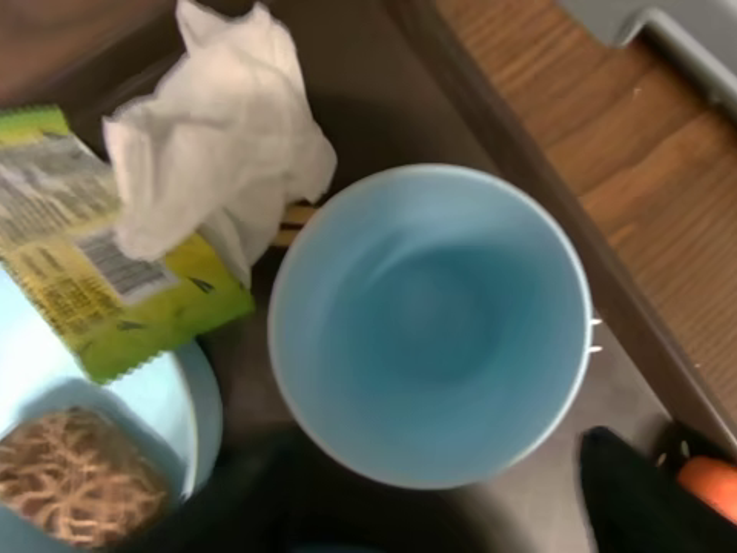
Comparing the brown serving tray located at <410, 108> and the light-blue cup located at <396, 261>, the object at the greater distance from the gripper's fingertips is the brown serving tray.
Best lateral move for the gripper to clear the bowl located at <14, 377>: right.
Vertical direction of the bowl located at <14, 377> from the light-blue cup located at <396, 261> in the frame: down
